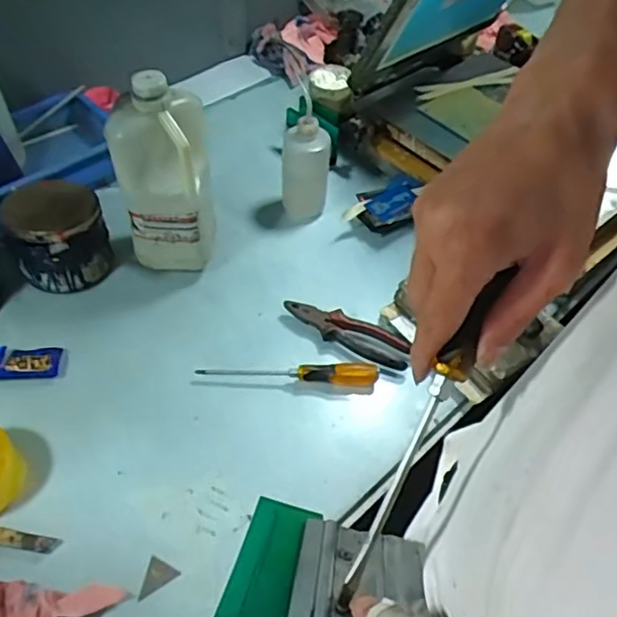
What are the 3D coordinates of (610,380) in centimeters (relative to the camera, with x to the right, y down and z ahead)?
(12.5, 3.0, 24.6)

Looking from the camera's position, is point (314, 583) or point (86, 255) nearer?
point (314, 583)

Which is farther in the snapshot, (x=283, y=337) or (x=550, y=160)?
(x=283, y=337)

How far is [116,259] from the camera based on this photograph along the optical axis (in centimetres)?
96.5

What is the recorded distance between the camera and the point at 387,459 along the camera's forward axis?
2.423 feet

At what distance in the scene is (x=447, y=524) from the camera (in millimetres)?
351

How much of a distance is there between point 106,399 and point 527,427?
61.1 cm

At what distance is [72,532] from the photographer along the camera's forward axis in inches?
26.53

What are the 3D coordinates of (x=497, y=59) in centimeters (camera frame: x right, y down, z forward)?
(37.5, -49.3, 117.5)

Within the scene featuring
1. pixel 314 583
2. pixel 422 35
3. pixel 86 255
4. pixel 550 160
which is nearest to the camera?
pixel 550 160

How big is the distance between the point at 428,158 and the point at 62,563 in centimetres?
81.7

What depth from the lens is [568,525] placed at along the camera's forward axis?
0.239 metres

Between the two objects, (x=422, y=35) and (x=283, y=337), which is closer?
(x=283, y=337)

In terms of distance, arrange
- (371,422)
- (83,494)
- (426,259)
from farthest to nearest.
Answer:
(371,422)
(83,494)
(426,259)

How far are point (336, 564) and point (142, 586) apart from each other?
362mm

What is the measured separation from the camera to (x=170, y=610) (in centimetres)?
63.2

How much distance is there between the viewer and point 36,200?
886 mm

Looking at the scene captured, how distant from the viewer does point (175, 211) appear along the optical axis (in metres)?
0.823

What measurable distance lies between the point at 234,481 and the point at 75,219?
0.485 m

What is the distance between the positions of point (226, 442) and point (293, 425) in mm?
90

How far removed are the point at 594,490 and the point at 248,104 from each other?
119.1cm

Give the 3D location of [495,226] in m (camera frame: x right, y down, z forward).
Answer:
(0.085, -0.037, 0.269)

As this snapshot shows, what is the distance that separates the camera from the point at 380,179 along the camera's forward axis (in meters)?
1.066
